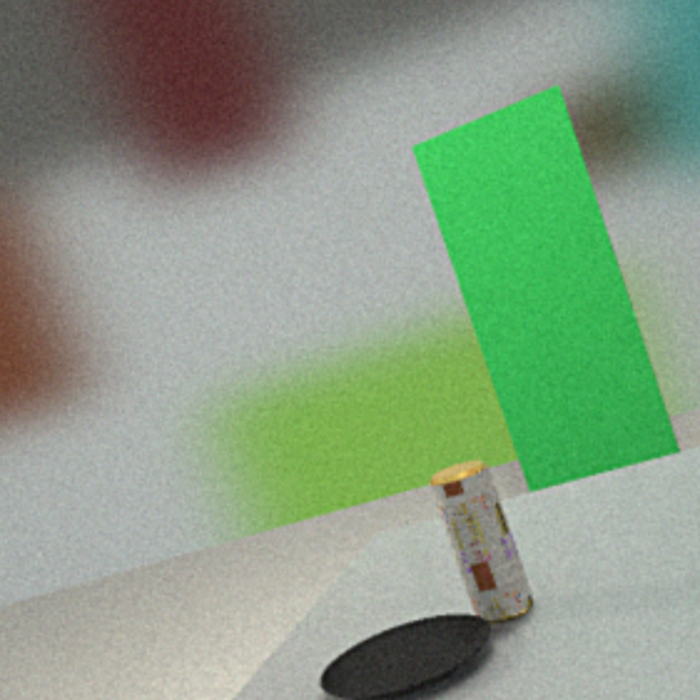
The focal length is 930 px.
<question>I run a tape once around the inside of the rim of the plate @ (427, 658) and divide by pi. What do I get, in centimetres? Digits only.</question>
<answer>14.1</answer>
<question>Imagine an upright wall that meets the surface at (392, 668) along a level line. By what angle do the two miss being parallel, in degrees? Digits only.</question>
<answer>90</answer>
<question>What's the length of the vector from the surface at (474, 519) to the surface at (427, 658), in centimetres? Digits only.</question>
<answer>12.1</answer>
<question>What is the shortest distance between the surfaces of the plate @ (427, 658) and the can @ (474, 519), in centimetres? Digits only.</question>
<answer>0.8</answer>
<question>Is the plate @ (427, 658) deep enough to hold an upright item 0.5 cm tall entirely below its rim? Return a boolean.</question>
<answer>True</answer>
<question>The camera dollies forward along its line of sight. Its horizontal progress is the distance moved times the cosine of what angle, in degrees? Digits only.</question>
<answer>1</answer>
